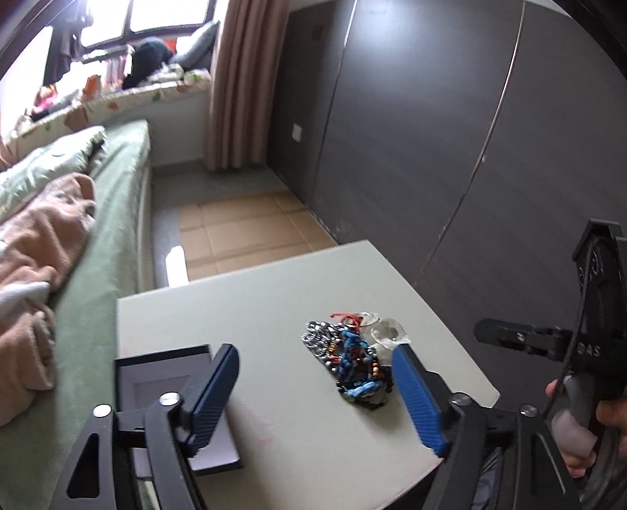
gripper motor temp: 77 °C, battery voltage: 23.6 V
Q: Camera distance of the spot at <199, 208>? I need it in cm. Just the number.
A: 129
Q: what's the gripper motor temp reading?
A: The gripper motor temp is 77 °C.
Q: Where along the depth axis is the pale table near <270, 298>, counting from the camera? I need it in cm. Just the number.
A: 35
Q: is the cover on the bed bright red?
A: No, it's green.
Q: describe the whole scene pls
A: It's a bedroom, with a green-covered bed and a pinkish blanket on the left, a cluttered window ledge and curtain at the back, and dark panels along the right. A pale table in front holds a pile of beaded and chain-like pieces and a shallow box. The gripper's two fingers reach in from the bottom, and a hand holds another black device at the right edge.
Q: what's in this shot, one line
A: A gripper with blue pads is over a pale table holding a tangled pile of jewelry-like items and a shallow dark-edged box, with a bed alongside.
